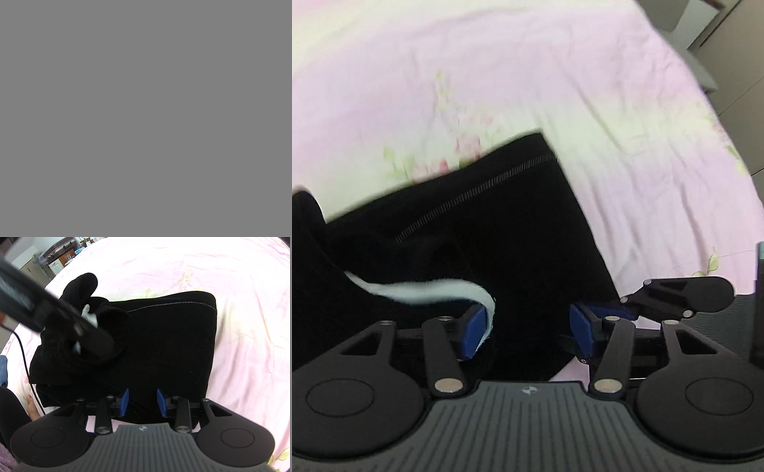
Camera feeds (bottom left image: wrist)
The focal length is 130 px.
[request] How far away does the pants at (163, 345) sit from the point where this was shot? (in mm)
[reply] Roughly 192 millimeters.
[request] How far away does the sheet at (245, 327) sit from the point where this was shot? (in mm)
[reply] Roughly 215 millimeters.
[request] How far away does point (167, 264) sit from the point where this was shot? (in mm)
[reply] Roughly 384 millimeters.
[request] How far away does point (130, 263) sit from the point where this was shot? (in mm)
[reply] Roughly 470 millimeters.
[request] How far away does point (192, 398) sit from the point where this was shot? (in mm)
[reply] Roughly 158 millimeters.
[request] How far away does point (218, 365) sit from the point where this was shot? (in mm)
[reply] Roughly 204 millimeters.
